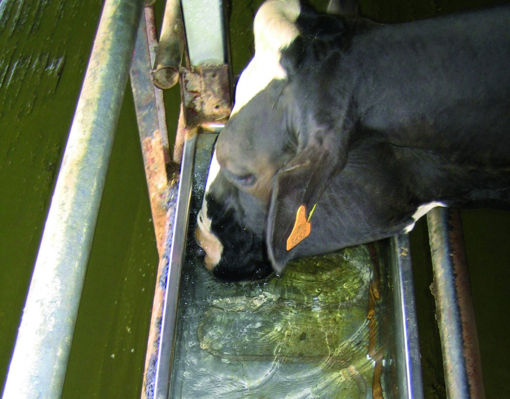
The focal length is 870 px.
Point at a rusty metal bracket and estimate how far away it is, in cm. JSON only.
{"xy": [205, 94], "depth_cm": 180.7}
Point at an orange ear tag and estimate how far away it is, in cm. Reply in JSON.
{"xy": [299, 229], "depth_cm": 134.0}
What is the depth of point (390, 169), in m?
1.460
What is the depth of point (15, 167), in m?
2.300
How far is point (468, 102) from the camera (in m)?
1.340
